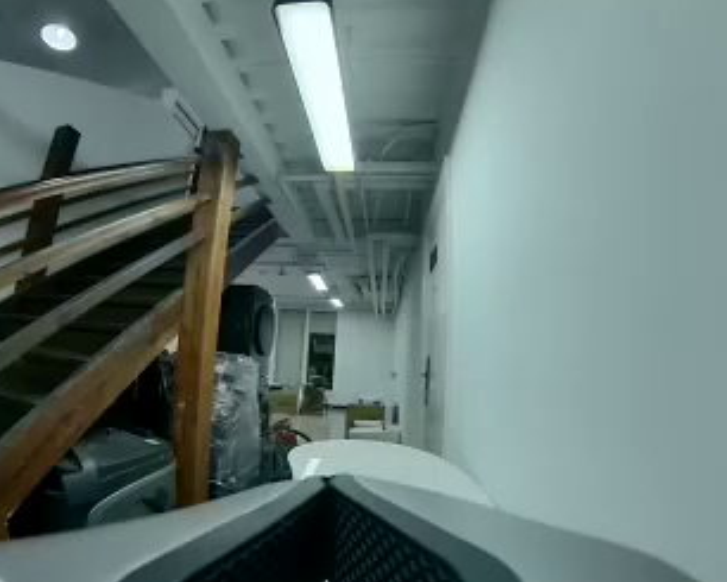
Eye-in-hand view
| closer to camera (the spot at pixel (381, 176) vs the spot at pixel (447, 8)) | The spot at pixel (447, 8) |
| more distant of the spot at pixel (476, 367) / the spot at pixel (633, 79) | The spot at pixel (476, 367) |
| the spot at pixel (212, 81) depth (from camera) | 1.41 meters |
